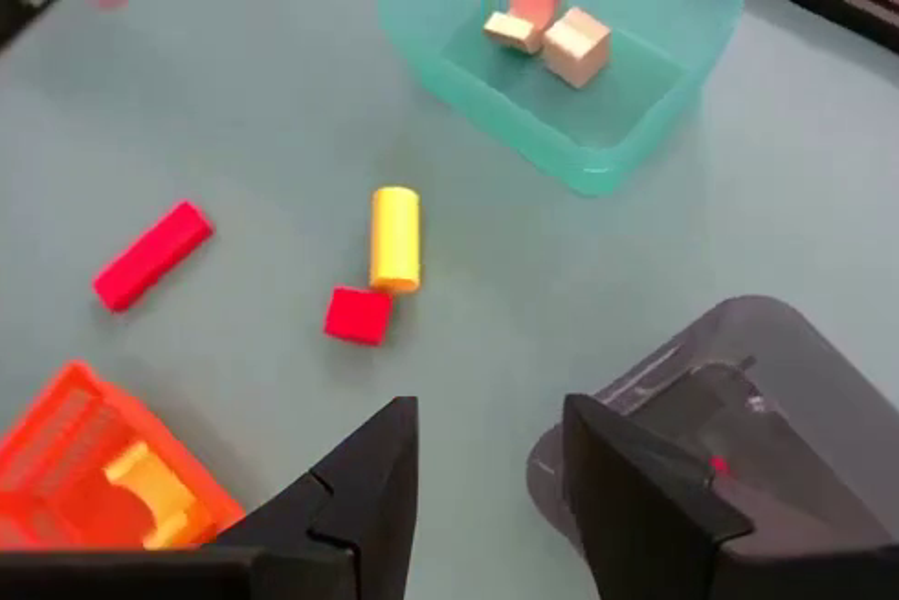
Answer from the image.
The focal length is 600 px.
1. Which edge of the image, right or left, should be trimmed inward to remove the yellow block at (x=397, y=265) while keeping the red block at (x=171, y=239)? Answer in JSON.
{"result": "right"}
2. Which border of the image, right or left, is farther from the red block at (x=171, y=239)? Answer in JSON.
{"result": "right"}
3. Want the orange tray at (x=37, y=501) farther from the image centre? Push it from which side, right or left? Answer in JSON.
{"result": "right"}
